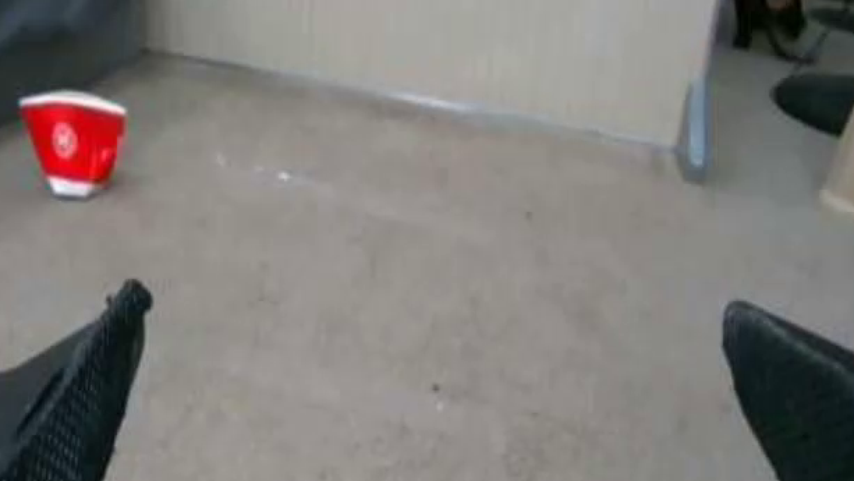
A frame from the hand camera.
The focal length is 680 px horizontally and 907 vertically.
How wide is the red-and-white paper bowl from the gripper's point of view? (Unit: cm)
12.2
